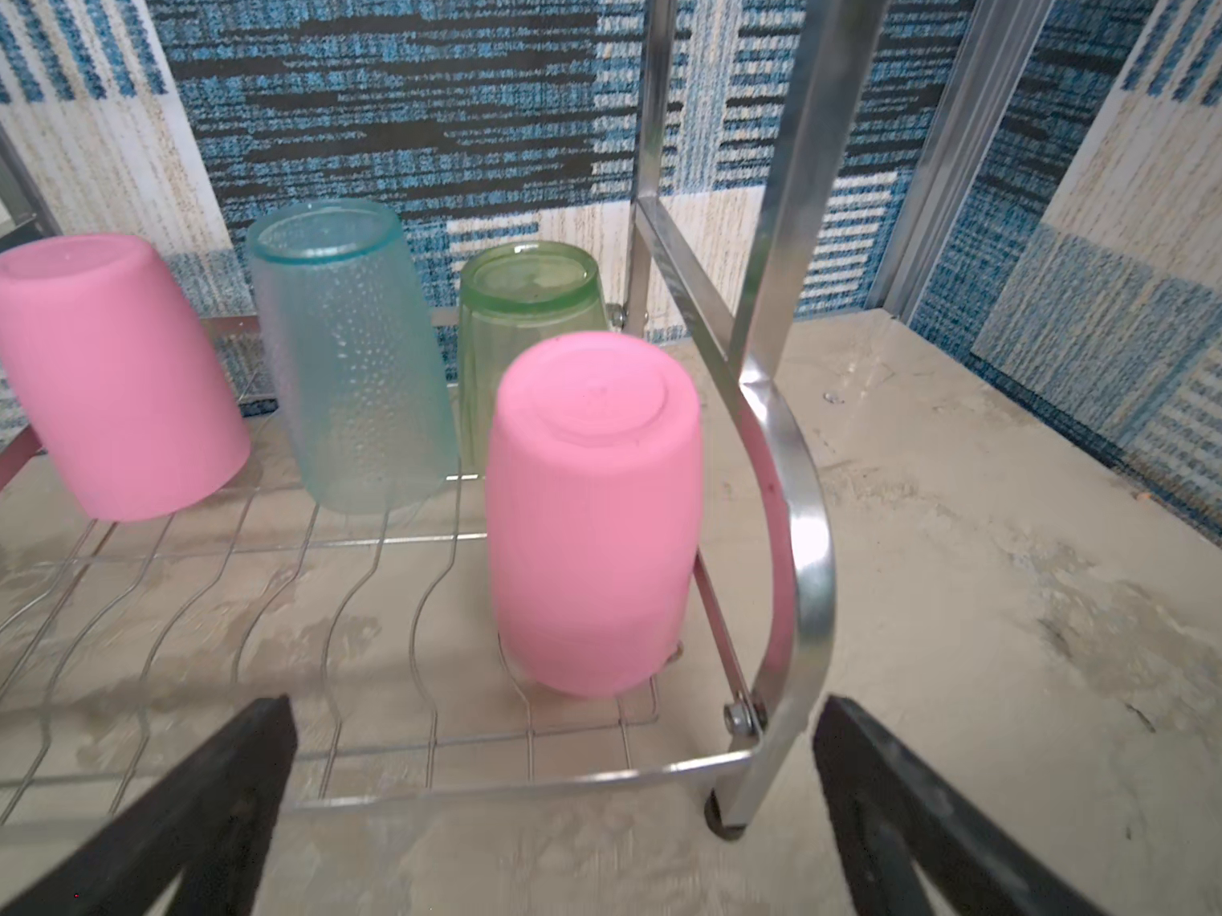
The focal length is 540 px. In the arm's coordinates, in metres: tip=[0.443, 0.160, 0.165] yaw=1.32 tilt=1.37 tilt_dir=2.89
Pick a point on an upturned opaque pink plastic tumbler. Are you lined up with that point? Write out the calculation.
Upturned opaque pink plastic tumbler: pixel (592, 511)
Going straight down, the gripper lands: below the image
Offset right in the image ~ 0.013 m
Offset up in the image ~ 0.056 m
Image right, in the arm's axes = (cos(yaw), sin(yaw)) = (cos(1.32), sin(1.32)) = (0.248, 0.969)
Image up, in the arm's axes = (-sin(yaw), cos(yaw)) = (-0.969, 0.248)
Move = offset right * image right + offset up * image up = 0.013 * (0.248, 0.969) + 0.056 * (-0.969, 0.248) = (-0.051, 0.026) m
Goal = tip + move = (0.443, 0.160) + (-0.051, 0.026) = (0.392, 0.186) m
Length of the move = sqrt((-0.051)**2 + 0.026**2) = 0.057 m
Lined up (within 0.02 m)? 0.057 >= 0.02, so no
